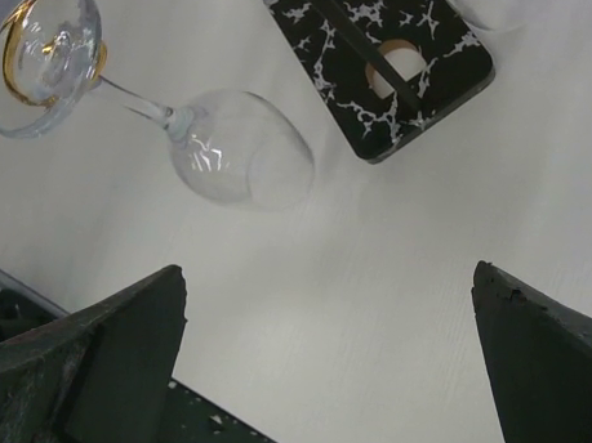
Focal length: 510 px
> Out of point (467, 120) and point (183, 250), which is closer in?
point (467, 120)
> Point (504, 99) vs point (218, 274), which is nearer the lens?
point (504, 99)
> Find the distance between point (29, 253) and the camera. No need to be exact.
67 cm
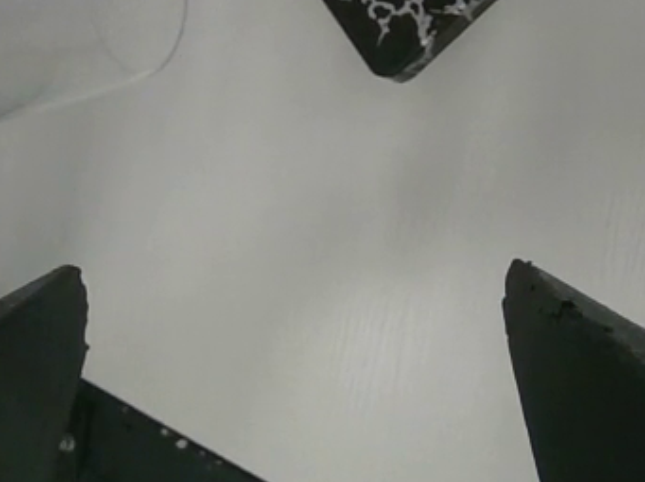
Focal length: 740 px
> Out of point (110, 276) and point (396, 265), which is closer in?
point (396, 265)
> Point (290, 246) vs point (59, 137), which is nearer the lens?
point (290, 246)
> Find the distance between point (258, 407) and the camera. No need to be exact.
50 cm
